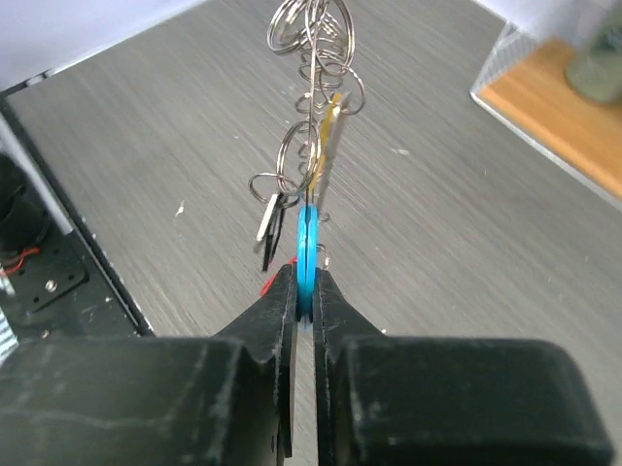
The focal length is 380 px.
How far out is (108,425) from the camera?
1.15 inches

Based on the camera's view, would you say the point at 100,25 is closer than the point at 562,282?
No

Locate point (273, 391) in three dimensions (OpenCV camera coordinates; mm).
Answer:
(-7, 29, 69)

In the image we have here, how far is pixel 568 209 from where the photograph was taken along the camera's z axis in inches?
18.27

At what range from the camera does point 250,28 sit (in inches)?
23.74

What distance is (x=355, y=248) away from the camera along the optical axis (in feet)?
1.445

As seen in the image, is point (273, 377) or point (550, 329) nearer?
point (273, 377)

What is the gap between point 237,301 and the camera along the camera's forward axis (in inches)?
16.20

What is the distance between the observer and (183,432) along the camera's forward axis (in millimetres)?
32

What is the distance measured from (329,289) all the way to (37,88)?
2.061 ft

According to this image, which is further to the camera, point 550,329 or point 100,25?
point 100,25

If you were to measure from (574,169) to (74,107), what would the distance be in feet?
2.241

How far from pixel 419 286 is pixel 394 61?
354 millimetres

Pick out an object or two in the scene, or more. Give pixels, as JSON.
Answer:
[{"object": "silver key", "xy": [267, 218]}, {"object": "blue tag", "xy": [306, 244]}]

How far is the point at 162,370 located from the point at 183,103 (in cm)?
56.4

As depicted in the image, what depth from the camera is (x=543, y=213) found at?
1.515 ft

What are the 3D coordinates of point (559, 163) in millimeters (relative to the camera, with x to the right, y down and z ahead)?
(323, -90, 493)

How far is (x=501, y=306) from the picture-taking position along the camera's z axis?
412 mm
